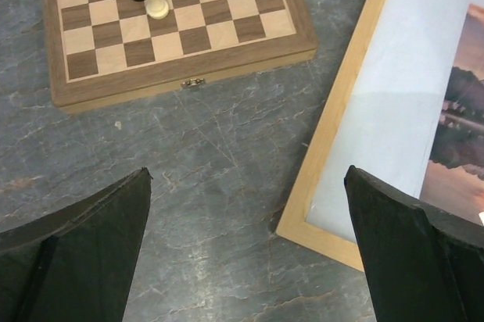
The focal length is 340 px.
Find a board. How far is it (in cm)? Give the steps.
Position in the image: (234, 30)
Opposite edges: (46, 30), (306, 8)
Apparent span = √((306 - 46)² + (30 - 8)²) = 261 px
True span ≈ 28.9 cm
Distance from the camera = focal length · true span / apparent span = 340 · 28.9 / 261 = 37.6 cm
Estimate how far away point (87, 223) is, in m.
0.09
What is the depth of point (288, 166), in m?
0.36
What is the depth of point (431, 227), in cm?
8.4
